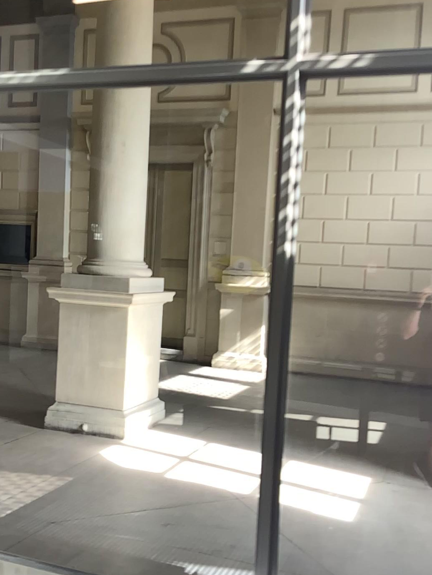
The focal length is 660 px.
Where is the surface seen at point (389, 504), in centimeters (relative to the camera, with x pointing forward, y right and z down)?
(451, 120, 150)

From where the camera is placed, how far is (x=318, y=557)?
3665 mm

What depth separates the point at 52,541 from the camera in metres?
3.68

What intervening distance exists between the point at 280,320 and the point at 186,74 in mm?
1054

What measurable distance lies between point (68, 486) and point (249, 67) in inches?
130

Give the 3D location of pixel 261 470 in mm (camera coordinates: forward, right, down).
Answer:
(2355, 165, 658)

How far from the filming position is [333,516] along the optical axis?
13.9ft

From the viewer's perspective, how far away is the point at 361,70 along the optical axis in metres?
2.24

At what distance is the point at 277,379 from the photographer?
2.32m

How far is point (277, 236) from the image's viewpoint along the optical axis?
2314 millimetres

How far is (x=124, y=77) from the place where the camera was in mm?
2560

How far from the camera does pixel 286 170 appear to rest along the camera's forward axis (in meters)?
2.30

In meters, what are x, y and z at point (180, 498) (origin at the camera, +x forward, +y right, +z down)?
(4.47, -0.24, 1.44)

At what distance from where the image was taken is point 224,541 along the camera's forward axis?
3.81 meters
